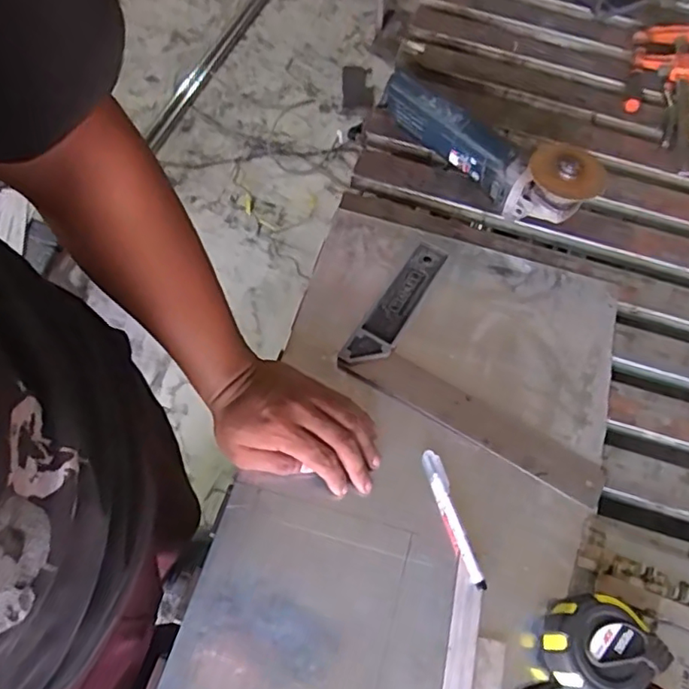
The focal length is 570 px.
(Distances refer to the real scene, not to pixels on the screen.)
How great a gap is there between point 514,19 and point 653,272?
466 millimetres

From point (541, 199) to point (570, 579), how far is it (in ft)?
1.294

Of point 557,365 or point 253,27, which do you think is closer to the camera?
point 557,365

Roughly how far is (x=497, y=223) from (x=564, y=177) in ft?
0.371

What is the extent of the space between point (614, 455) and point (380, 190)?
41.6 cm

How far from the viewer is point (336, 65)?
2.105 meters

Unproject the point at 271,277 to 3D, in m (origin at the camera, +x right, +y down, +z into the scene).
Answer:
(-0.208, -0.188, 1.672)

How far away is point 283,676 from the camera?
1.550 feet

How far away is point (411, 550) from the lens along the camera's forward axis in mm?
519

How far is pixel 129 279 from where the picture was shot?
0.459 metres

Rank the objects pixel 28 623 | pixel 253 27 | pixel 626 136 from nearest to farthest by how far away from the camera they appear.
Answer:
pixel 28 623, pixel 626 136, pixel 253 27

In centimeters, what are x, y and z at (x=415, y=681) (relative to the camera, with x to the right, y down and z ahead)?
(6.0, 28.4, 46.6)

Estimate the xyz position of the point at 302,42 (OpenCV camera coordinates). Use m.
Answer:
(-0.146, -1.087, 2.141)

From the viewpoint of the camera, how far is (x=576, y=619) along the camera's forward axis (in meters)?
0.451

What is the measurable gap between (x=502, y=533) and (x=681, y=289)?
1.207 feet

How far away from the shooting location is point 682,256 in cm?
68.1

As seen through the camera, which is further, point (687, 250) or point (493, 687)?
point (687, 250)

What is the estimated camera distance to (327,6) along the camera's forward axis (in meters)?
2.182

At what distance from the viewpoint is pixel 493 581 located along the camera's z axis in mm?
511

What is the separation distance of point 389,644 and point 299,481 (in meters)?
0.167

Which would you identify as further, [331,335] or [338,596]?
[331,335]

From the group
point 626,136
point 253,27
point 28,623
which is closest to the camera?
point 28,623

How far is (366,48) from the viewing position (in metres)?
2.110
